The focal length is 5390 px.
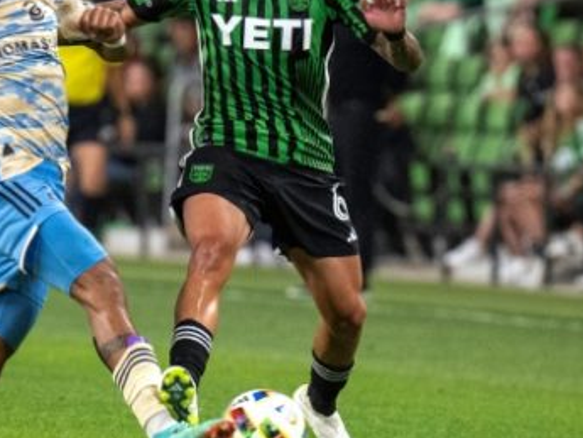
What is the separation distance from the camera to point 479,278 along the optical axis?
4635 centimetres

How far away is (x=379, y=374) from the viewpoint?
28.0 meters

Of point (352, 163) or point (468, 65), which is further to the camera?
point (468, 65)

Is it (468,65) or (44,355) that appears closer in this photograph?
(44,355)

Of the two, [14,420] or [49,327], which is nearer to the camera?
[14,420]

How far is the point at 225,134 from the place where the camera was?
19.5m

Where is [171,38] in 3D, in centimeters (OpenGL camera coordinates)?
(-121, 182, -5413)

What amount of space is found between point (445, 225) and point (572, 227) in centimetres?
227

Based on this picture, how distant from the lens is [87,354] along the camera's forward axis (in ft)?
95.9

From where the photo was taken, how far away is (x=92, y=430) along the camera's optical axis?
21415 mm

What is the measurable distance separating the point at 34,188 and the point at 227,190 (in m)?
1.16

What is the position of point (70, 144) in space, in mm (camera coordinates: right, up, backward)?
(-1645, 553, -40036)

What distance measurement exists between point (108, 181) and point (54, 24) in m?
31.5

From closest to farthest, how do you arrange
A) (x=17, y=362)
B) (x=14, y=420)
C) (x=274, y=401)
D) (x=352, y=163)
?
1. (x=274, y=401)
2. (x=14, y=420)
3. (x=17, y=362)
4. (x=352, y=163)

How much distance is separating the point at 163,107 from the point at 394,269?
385 centimetres

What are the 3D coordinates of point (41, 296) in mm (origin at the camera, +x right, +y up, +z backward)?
(-858, -267, -18489)

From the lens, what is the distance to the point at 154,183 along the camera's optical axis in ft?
167

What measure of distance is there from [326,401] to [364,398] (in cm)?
567

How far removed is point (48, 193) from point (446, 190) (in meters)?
28.3

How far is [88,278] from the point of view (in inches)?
708

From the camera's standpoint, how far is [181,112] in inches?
1974

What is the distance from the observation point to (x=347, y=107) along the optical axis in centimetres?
3929

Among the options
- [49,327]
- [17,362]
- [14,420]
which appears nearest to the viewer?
[14,420]
